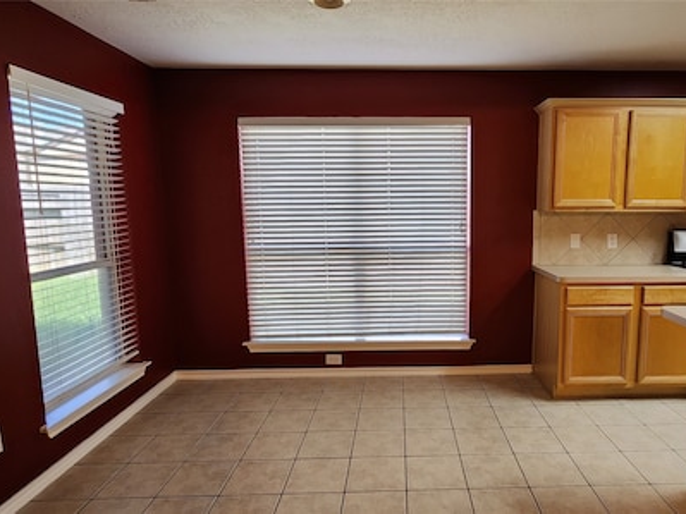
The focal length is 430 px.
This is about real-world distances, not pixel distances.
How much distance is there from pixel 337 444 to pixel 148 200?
6.85 feet

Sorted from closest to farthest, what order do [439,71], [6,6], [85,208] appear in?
[6,6], [85,208], [439,71]

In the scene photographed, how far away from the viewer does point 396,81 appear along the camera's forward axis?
314 centimetres

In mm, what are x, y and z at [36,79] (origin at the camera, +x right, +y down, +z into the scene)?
(-1399, -827, 2253)

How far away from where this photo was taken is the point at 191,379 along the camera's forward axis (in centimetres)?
359

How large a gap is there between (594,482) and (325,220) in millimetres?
2346

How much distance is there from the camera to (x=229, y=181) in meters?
3.37

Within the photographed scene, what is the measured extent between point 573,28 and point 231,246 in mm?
2694

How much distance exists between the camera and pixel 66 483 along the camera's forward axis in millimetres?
2346

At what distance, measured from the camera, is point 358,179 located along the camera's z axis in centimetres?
325

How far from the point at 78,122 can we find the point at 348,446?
7.50ft

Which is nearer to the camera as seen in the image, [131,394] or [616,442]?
[616,442]

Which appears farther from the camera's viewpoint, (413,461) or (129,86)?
(129,86)

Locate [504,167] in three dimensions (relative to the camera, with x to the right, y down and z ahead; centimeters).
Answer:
(123, -68, 313)

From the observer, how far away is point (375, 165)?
322cm

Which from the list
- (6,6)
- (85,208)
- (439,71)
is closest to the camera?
(6,6)

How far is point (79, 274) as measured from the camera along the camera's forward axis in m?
2.61

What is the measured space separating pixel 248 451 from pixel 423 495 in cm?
103

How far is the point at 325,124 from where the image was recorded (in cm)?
321

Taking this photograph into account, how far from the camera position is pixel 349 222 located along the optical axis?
3308 mm

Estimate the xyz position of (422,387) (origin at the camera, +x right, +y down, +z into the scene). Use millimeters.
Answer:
(601, 967, 3163)

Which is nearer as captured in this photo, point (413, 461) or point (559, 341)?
point (413, 461)

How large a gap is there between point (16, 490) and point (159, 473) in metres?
0.57
